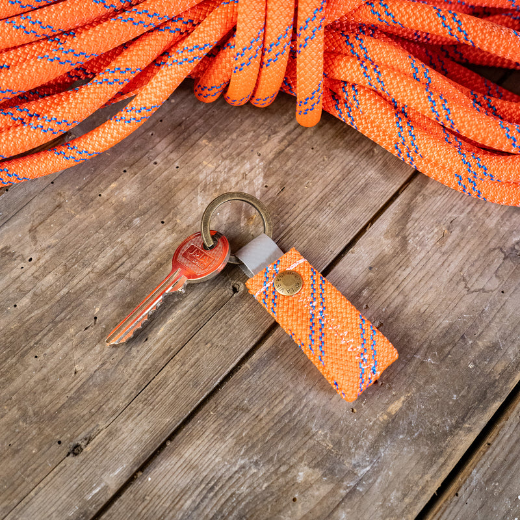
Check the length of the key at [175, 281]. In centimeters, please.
5.5
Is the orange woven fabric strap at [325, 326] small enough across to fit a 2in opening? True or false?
True
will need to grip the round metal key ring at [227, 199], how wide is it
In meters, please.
0.025
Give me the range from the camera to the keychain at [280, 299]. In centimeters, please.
22.4
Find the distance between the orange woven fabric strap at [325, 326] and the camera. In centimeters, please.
22.1
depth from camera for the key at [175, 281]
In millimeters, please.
227
